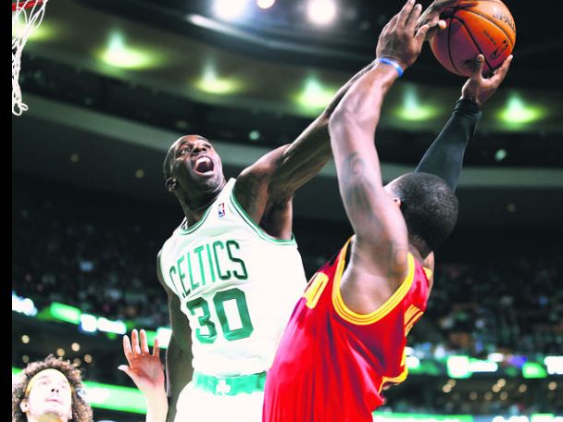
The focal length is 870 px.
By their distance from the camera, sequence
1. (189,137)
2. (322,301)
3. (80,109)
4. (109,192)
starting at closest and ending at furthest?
(322,301), (189,137), (80,109), (109,192)

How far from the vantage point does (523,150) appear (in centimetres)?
2211

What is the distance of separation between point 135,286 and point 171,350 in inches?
598

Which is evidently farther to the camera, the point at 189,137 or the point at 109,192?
the point at 109,192

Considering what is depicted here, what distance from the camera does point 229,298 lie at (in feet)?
11.9

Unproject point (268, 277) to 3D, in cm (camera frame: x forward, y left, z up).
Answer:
(365, 5, -28)

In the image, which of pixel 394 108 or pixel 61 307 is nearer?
pixel 61 307

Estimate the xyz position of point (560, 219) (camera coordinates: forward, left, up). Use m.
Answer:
(23.30, -7.59, -0.24)

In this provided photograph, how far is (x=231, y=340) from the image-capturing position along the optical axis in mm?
3598

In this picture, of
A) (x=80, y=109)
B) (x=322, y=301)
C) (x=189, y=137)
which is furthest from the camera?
(x=80, y=109)

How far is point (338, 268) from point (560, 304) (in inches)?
770

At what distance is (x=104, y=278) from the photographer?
1874 centimetres

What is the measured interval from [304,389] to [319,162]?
1.18 meters

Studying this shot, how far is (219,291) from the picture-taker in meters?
3.64

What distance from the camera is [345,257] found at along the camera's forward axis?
8.39 ft

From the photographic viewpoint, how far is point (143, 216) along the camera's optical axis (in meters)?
22.0

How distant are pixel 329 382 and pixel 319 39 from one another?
16699 millimetres

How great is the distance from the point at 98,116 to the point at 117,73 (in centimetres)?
104

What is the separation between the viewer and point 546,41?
62.9 ft

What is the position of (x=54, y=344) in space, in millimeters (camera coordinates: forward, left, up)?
(16744, 4349, -2562)

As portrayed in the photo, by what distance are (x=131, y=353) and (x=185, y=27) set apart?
1386 centimetres

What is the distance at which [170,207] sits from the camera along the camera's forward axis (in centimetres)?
2228

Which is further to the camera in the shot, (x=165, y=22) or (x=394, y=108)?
(x=394, y=108)
